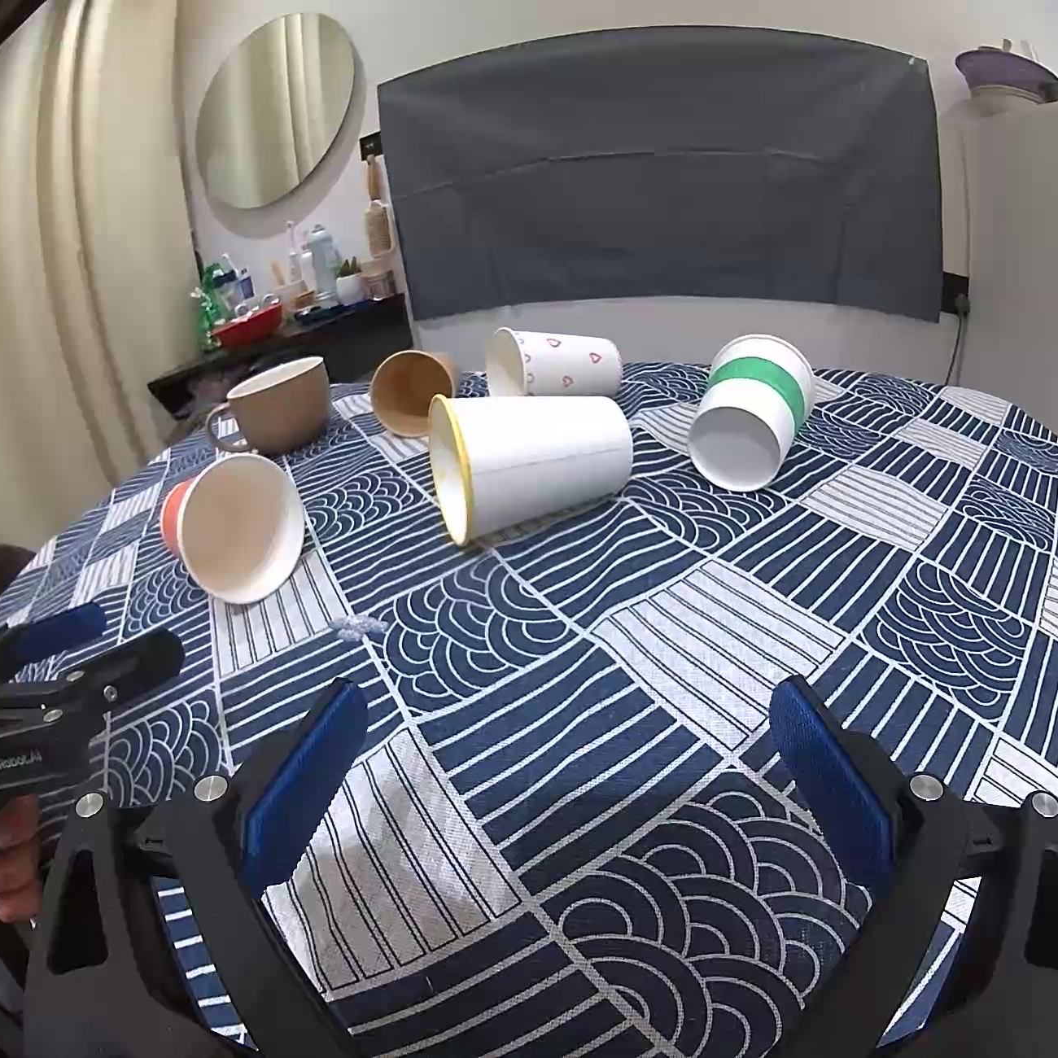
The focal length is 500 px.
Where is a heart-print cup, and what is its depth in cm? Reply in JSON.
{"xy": [556, 363], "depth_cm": 34.8}
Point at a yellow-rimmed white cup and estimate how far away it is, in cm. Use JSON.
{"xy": [531, 465], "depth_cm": 22.3}
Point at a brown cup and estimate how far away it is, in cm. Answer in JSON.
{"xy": [411, 391], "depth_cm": 39.8}
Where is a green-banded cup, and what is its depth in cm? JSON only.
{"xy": [755, 412], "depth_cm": 23.6}
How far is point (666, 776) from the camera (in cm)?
13.8
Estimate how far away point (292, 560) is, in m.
0.245
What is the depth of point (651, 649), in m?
0.182
